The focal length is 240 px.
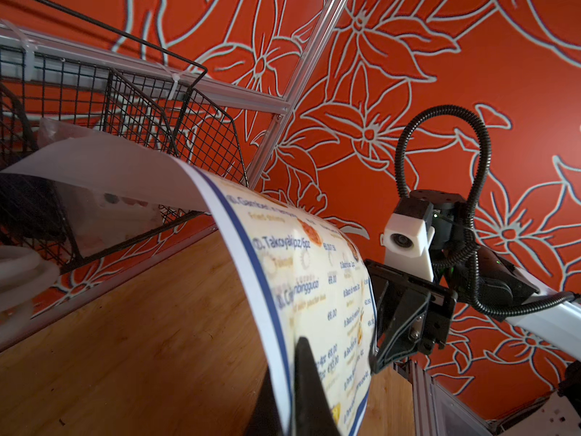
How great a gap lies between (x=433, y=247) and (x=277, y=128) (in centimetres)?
55.9

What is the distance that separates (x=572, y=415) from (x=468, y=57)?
0.639 m

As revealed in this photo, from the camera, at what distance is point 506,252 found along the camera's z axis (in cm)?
59.9

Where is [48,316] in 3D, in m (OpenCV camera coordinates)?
(-0.399, 0.151, 0.414)

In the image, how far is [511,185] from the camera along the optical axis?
0.556 metres

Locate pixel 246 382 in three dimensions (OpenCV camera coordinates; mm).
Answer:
(-85, 300, 486)

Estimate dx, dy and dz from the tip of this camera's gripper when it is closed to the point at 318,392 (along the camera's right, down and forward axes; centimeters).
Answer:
(0.6, -0.2, -2.8)

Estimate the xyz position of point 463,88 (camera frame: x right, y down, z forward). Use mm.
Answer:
(392, -276, 539)

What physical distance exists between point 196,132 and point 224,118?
0.078 meters

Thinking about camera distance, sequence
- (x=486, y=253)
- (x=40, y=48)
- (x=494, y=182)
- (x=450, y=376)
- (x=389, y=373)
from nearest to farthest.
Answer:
(x=40, y=48)
(x=486, y=253)
(x=494, y=182)
(x=389, y=373)
(x=450, y=376)

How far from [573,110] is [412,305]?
1.916ft

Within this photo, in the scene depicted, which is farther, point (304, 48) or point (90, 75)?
point (304, 48)

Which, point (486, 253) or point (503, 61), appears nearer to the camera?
point (486, 253)

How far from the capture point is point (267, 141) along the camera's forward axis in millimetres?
732

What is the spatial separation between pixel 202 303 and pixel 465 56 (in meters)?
0.779

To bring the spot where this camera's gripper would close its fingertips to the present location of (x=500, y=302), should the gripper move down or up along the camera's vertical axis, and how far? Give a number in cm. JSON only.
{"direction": "down", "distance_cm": 5.3}

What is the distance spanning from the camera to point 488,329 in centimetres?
66.6

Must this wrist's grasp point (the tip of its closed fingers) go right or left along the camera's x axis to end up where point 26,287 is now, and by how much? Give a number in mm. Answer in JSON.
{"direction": "left", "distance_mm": 127}

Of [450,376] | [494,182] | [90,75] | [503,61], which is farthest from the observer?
[450,376]

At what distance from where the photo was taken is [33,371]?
356 millimetres

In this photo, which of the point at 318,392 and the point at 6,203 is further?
the point at 6,203

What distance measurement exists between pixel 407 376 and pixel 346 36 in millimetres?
903

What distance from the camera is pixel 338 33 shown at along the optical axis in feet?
1.982

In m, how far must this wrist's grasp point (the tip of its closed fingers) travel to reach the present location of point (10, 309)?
0.136

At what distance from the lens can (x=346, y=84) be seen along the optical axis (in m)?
0.629

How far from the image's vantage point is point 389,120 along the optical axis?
2.020ft

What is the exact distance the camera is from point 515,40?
0.483 metres
